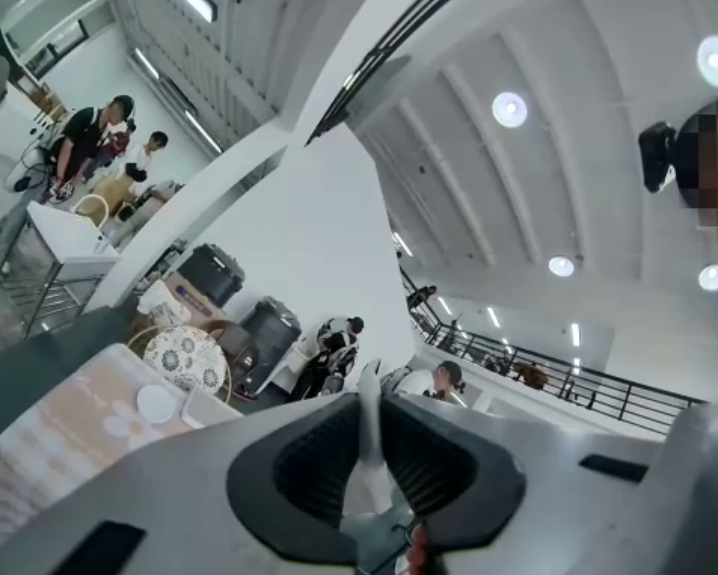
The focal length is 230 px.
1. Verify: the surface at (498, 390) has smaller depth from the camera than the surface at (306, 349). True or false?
false
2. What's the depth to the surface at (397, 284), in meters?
3.92 m
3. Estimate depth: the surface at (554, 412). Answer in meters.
3.06 m
